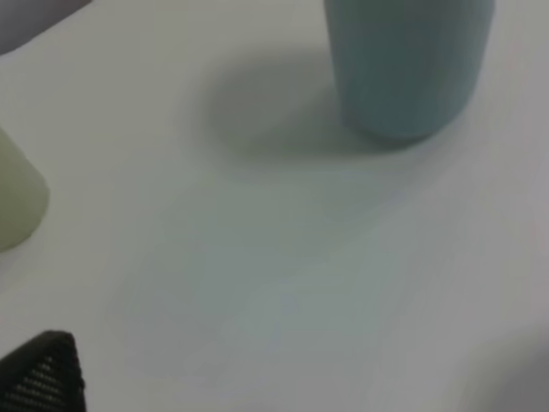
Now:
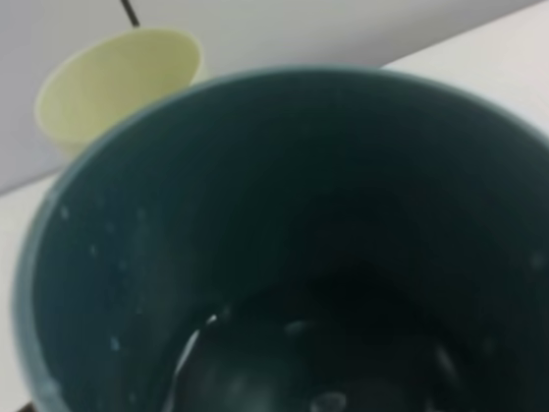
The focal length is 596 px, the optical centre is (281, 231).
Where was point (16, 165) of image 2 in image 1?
out of view
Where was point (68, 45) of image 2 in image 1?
out of view
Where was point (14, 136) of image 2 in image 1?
out of view
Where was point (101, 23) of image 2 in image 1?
out of view
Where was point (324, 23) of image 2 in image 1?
out of view
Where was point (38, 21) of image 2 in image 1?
out of view
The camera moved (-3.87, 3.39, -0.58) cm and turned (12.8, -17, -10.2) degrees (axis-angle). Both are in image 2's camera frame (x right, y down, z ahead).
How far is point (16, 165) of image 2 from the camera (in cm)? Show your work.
Same point in image 1: out of view, so can't triangulate
Depth by eye: about 30.9 cm
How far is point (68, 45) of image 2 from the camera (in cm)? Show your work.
Same point in image 1: out of view, so can't triangulate
Depth by eye: about 27.1 cm
